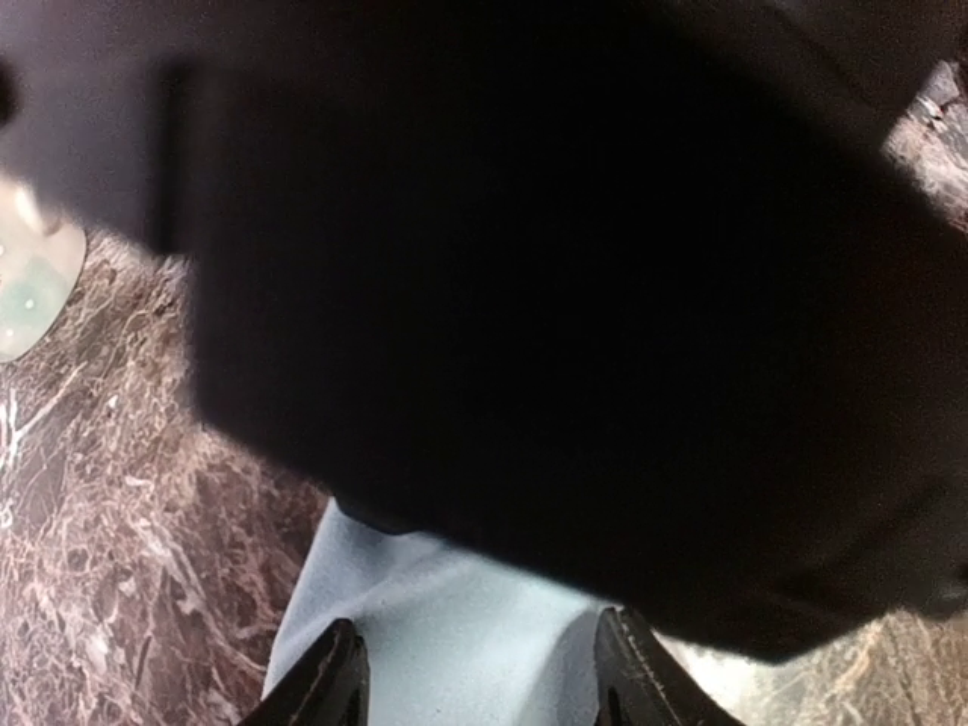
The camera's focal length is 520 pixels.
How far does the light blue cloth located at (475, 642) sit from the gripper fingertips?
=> 6 mm
